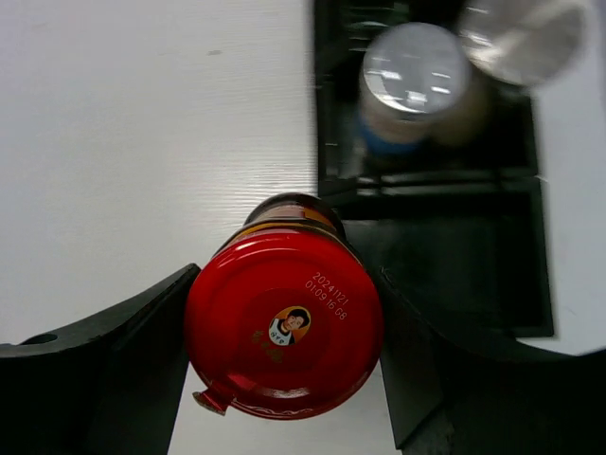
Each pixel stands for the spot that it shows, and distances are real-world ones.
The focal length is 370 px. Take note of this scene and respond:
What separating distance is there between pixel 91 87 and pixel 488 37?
396 mm

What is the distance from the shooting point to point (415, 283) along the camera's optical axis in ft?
1.17

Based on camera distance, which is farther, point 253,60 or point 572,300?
point 253,60

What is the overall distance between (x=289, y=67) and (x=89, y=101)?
0.22 metres

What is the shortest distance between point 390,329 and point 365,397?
0.878 feet

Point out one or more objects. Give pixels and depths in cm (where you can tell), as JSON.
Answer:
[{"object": "red lid", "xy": [284, 327], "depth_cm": 11.0}, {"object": "blue band", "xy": [388, 141]}, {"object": "black compartment tray", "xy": [444, 247], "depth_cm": 35.6}]

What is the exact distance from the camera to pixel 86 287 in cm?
38.8

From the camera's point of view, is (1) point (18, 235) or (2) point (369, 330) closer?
(2) point (369, 330)

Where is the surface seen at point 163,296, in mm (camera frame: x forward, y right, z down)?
(110, -42, 19)

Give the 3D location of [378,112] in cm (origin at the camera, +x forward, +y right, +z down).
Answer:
(25.2, 5.1, -8.2)

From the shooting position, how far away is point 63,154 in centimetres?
40.3

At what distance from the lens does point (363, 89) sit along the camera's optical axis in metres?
0.25

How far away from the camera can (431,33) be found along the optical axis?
0.22 m

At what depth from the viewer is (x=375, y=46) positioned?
0.761 ft

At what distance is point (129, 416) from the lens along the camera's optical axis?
8.8 cm

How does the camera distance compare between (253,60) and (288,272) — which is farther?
(253,60)

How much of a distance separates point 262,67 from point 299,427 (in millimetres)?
368

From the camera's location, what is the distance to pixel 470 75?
8.77 inches
